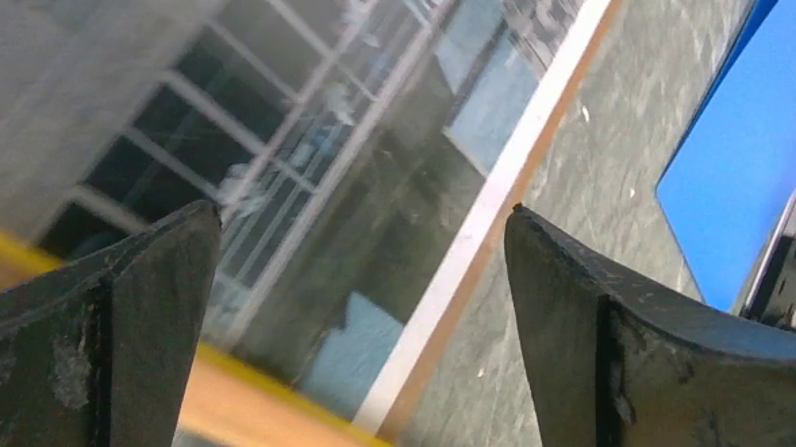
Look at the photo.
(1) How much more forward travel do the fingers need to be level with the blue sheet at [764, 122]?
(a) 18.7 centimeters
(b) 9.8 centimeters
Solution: a
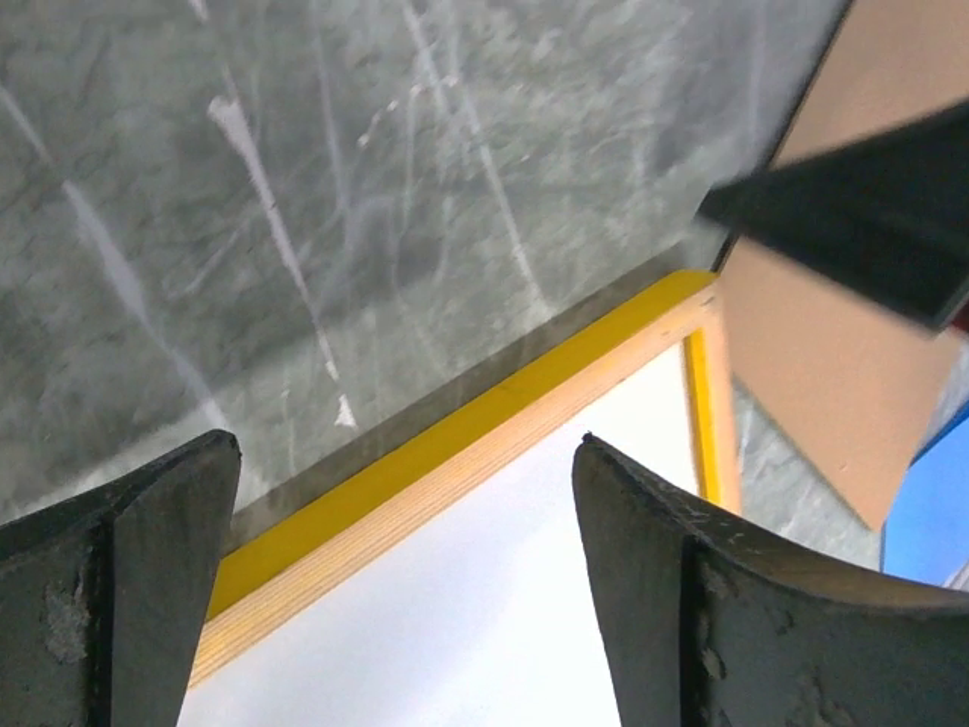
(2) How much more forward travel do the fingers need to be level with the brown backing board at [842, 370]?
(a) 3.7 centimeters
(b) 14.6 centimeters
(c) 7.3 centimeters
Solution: b
